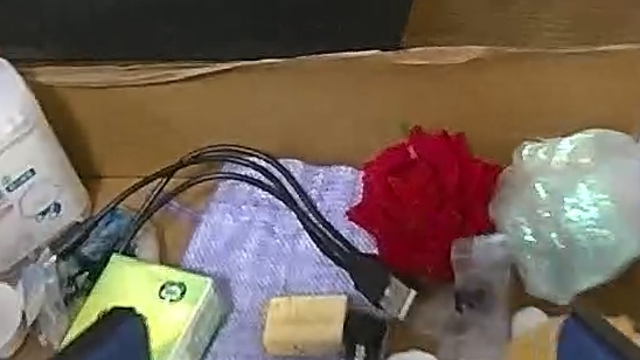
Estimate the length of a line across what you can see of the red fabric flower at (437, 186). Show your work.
Actual span ≈ 5.4 cm
Edge pixels: (379, 257), (469, 147)
Span in pixels = √((469 - 379)² + (257 - 147)²) = 142 px
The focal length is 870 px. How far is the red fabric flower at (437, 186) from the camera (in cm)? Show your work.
Depth = focal length × actual span / span in pixels = 870 × 5.4 / 142 = 33.1 cm
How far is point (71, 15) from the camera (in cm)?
47.2
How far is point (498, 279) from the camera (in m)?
0.305
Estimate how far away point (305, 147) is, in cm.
36.6
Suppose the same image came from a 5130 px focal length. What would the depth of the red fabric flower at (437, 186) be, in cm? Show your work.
Depth = focal length × actual span / span in pixels = 5130 × 5.4 / 142 = 195.1 cm
